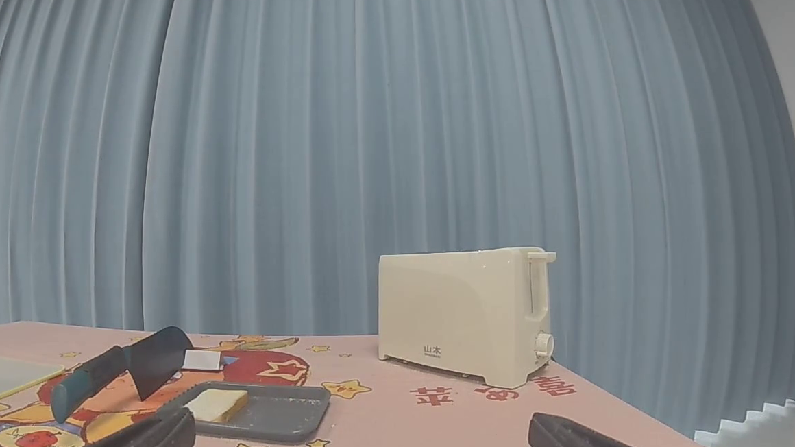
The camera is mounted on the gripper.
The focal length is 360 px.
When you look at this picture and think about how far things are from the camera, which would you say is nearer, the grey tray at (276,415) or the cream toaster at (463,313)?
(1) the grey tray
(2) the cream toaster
1
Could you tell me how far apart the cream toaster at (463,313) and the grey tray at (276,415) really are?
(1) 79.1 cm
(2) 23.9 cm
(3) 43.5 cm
2
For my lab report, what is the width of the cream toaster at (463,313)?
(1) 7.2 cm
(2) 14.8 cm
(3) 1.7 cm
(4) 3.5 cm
2
